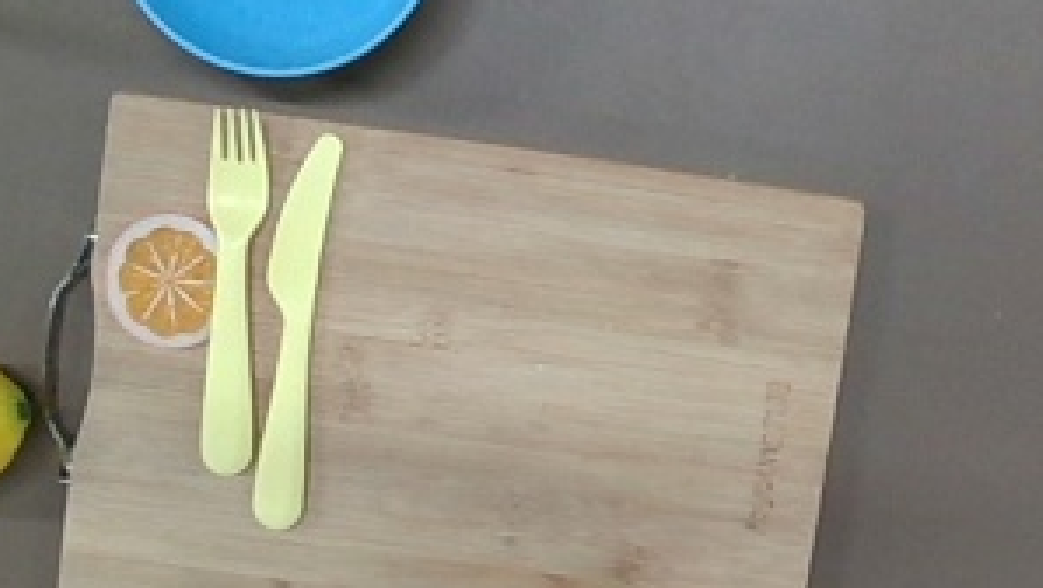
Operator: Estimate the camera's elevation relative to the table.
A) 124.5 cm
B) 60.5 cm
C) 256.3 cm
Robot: B
